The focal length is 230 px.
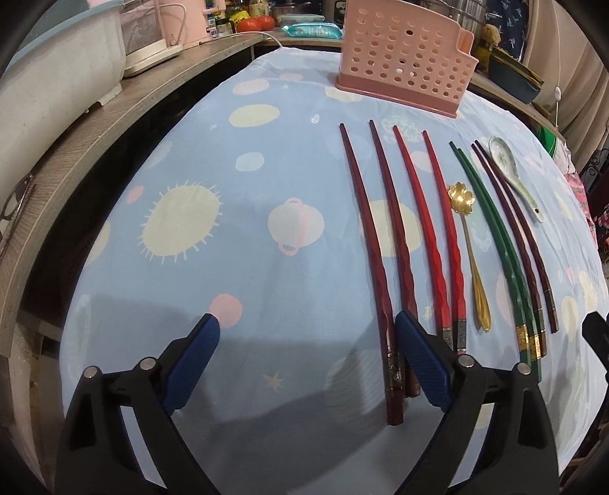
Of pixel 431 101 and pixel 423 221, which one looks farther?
pixel 431 101

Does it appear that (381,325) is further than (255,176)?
No

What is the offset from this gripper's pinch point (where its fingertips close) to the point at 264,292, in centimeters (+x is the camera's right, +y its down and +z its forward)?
(-2.2, -1.0, -0.6)

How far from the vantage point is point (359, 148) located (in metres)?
0.19

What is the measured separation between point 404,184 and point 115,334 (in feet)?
0.77

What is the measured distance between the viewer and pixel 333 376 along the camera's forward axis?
103 millimetres

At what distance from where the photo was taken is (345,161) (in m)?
0.18

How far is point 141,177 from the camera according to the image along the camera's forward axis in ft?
0.57

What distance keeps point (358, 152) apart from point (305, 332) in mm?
150

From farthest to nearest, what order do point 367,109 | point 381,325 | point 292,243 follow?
point 367,109
point 292,243
point 381,325

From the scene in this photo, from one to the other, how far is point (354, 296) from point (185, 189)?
14.5 centimetres

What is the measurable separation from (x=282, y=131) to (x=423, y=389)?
21.7cm

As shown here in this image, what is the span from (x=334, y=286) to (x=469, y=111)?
0.40 meters

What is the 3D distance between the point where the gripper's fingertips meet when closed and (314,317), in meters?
0.01

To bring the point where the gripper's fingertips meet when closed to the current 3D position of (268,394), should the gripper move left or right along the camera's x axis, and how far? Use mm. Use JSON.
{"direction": "left", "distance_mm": 18}

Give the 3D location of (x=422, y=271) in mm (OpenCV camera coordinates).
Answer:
(73, 15, 133)

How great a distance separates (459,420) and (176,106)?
1.338 feet

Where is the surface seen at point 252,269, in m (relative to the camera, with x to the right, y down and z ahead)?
(-0.030, 0.013, 0.131)

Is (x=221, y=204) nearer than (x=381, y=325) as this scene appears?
No

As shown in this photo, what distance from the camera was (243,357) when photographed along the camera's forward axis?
10.7 cm

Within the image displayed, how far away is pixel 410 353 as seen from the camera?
9.1 centimetres

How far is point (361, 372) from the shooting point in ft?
0.34

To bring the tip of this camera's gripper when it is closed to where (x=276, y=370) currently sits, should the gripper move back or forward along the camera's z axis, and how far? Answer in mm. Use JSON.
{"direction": "back", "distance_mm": 27}

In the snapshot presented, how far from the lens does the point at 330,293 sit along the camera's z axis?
12.5cm

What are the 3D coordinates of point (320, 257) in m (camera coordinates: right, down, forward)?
(0.009, 0.006, 0.136)

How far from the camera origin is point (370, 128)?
20.7 cm

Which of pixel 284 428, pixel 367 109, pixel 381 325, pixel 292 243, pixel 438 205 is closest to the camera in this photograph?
pixel 284 428
